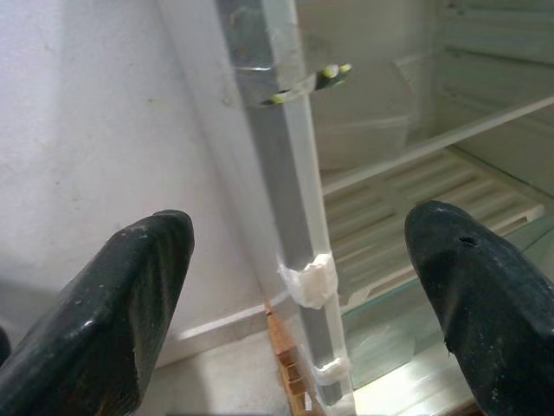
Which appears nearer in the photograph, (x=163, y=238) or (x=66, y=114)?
(x=163, y=238)

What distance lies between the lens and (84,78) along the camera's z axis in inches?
21.02

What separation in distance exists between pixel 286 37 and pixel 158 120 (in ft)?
1.642

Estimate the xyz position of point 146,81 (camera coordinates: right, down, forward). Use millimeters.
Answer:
(-213, -201, 560)

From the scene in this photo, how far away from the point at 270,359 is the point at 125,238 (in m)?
0.897

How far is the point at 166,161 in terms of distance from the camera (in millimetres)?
641

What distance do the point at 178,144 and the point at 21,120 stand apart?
0.777 ft

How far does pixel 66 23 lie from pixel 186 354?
773 mm

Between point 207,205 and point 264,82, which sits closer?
point 264,82

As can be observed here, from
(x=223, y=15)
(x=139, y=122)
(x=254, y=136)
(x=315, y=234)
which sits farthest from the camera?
(x=139, y=122)

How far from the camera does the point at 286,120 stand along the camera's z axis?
167 mm

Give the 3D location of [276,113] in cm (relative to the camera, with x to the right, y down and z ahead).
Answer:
(-0.2, -4.4, 16.3)

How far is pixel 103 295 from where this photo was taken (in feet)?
0.192

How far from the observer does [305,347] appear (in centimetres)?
29.4

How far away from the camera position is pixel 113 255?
6.7 centimetres

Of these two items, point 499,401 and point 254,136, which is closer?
point 499,401

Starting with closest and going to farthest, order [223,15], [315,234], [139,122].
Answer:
[223,15]
[315,234]
[139,122]

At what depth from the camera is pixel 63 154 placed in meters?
0.585

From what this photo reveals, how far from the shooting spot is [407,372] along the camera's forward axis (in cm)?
58.0

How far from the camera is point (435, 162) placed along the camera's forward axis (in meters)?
0.574

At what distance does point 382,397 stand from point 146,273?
600 millimetres

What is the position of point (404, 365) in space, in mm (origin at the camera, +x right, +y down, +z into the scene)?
(209, 265, 589)

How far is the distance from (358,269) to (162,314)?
389mm
